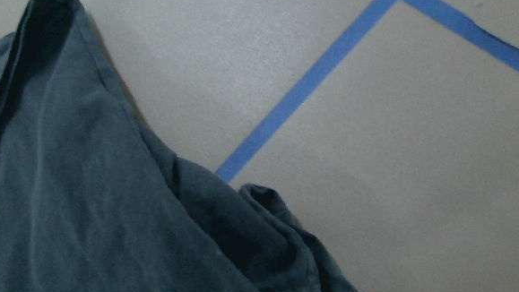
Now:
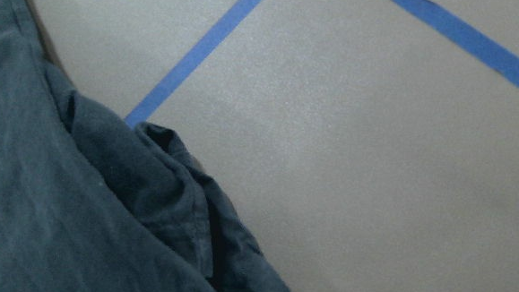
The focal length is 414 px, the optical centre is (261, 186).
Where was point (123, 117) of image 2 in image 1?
[213, 172]
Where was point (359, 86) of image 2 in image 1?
[460, 140]
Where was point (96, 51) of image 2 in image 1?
[179, 105]
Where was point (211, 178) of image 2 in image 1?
[313, 236]
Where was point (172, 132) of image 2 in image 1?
[273, 191]
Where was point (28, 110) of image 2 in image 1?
[127, 172]
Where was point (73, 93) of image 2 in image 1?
[174, 157]
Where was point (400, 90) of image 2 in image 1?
[503, 144]
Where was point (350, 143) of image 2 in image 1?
[454, 199]
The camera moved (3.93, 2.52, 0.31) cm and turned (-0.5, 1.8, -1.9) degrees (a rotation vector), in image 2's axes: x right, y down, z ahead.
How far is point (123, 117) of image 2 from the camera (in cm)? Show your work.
In image 1: (213, 172)
Lens distortion: small
With the camera's turn undone = (213, 172) rotated by (0.5, -1.8, 1.9) degrees = (200, 167)
Parallax in x = 200 - 123 = 77 px
Pixels from centre = 200 - 261 = -61 px
Depth = (focal length * move right - pixels from centre * move ahead) / parallax = (414 * 3.93 - (-61) * 0.31) / 77 = (1627.02 - (-18.91)) / 77 = 1645.93 / 77 = 21.4 cm
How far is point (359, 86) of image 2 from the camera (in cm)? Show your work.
In image 1: (460, 140)
Lens distortion: small
With the camera's turn undone = (460, 140) rotated by (0.5, -1.8, 1.9) degrees = (446, 143)
Parallax in x = 446 - 359 = 87 px
Pixels from centre = 446 - 261 = 185 px
Depth = (focal length * move right - pixels from centre * move ahead) / parallax = (414 * 3.93 - 185 * 0.31) / 87 = (1627.02 - 57.35) / 87 = 1569.67 / 87 = 18.0 cm
